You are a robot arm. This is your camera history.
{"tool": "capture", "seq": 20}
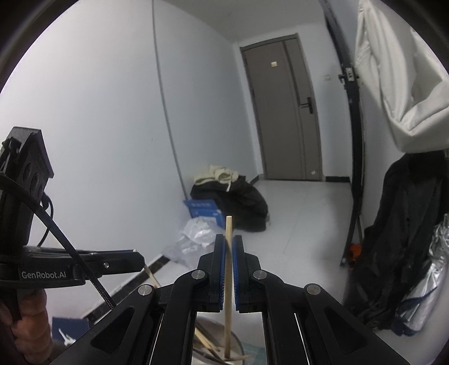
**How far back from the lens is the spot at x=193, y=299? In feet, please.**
0.2

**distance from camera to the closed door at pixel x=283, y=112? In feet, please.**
6.6

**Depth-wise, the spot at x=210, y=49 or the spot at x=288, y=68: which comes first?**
spot at x=210, y=49

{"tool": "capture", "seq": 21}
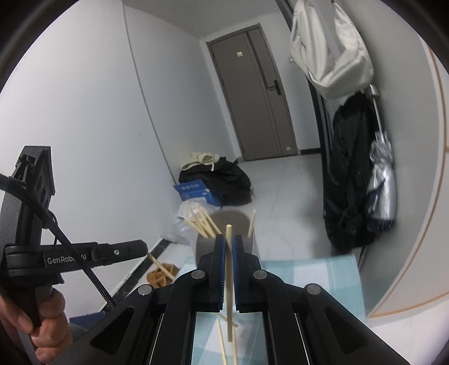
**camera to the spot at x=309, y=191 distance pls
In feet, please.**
4.6

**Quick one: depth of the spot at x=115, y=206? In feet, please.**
3.0

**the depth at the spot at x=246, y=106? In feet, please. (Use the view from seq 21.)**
7.4

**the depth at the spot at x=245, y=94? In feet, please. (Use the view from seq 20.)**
6.9

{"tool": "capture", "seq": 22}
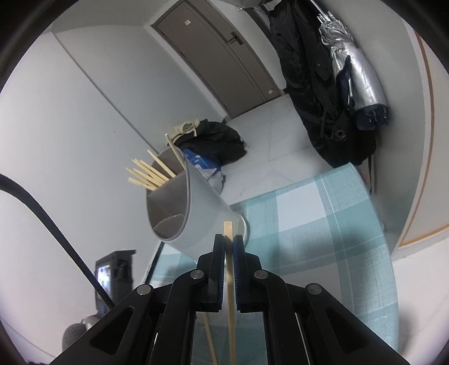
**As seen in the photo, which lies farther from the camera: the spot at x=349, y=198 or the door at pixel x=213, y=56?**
door at pixel x=213, y=56

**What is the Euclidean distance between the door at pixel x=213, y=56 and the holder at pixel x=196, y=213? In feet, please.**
8.0

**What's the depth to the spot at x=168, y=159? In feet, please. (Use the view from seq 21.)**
4.5

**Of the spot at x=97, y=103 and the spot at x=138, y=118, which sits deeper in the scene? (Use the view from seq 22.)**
spot at x=138, y=118

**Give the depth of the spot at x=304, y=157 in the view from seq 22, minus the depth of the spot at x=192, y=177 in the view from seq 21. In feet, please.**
-1.2

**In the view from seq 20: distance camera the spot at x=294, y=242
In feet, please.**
3.7

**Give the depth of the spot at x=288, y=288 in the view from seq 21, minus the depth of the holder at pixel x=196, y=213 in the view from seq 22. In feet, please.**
-0.4

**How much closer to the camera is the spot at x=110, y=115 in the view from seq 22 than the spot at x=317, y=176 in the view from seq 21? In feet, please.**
2.0

